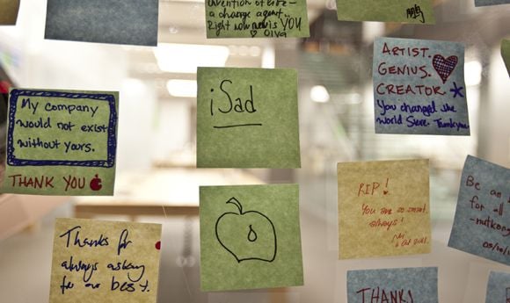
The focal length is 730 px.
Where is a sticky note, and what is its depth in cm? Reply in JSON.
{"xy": [105, 262], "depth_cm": 52.5}
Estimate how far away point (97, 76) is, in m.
0.53
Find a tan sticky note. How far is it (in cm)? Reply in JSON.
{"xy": [383, 208], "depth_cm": 56.2}
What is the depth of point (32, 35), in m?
0.52
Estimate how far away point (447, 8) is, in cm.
58.0
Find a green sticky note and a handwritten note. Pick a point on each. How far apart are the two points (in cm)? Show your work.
Green sticky note: at (250, 237), depth: about 54.1 cm
Handwritten note: at (483, 211), depth: about 57.5 cm
Gap across the image: about 18.3 cm
Depth gap = 57.5 - 54.1 = 3.4 cm
Distance = sqrt(gap across the image^2 + depth gap^2) = sqrt(18.3^2 + 3.4^2) = 18.6 cm
